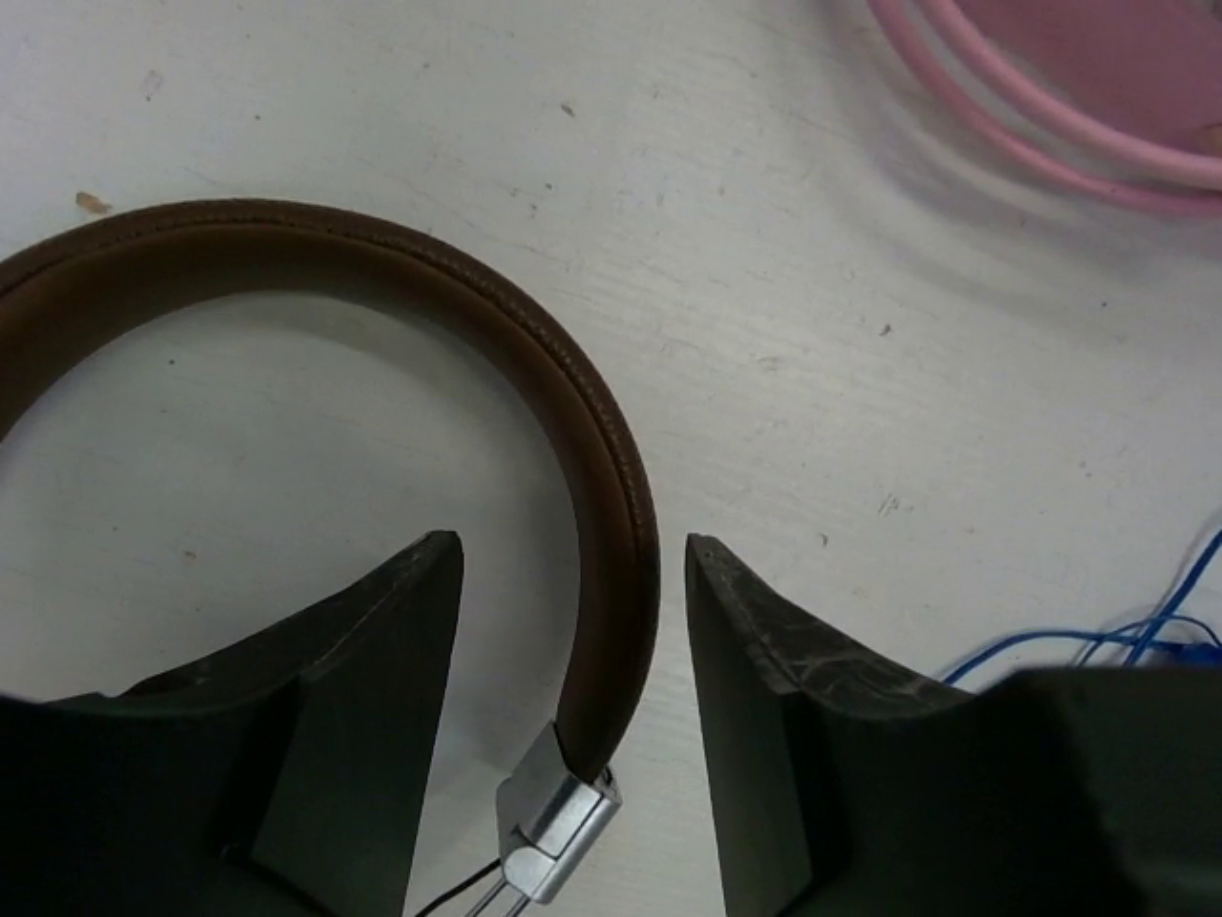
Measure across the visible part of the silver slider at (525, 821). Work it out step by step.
Actual span ≈ 2.1 cm
Edge pixels: (496, 799), (579, 861)
Span in the image = √((579 - 496)² + (861 - 799)²) = 104 px
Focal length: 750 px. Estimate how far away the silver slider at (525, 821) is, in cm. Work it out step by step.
Distance = focal length × actual span / span in the image = 750 × 2.1 / 104 = 15.1 cm
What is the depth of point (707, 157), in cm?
17.7
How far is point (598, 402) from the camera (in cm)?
15.4
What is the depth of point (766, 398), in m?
0.187
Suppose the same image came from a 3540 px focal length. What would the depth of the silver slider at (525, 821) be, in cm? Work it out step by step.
Distance = focal length × actual span / span in the image = 3540 × 2.1 / 104 = 71.5 cm
